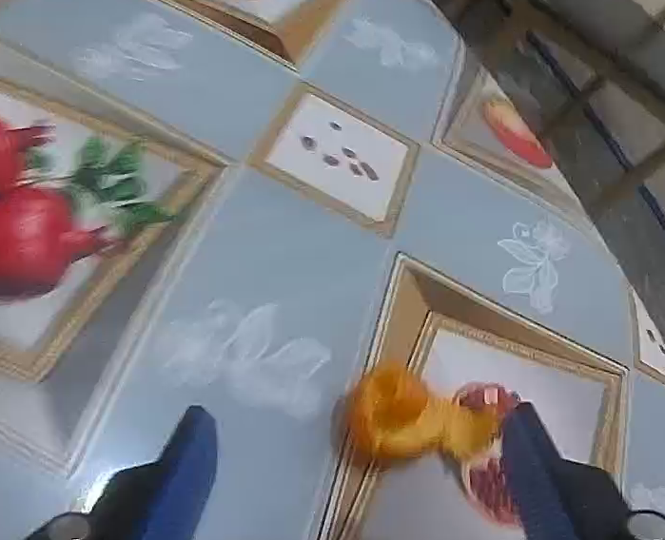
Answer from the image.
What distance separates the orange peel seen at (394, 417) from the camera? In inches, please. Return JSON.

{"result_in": 7.1}

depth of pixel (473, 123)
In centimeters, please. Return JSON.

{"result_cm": 31.3}

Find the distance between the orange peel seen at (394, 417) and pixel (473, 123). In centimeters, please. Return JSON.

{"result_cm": 19.3}

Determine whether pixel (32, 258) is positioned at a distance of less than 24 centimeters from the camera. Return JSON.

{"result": true}

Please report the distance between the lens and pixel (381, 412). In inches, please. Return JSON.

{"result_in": 7.1}

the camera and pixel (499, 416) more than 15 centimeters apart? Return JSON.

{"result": true}

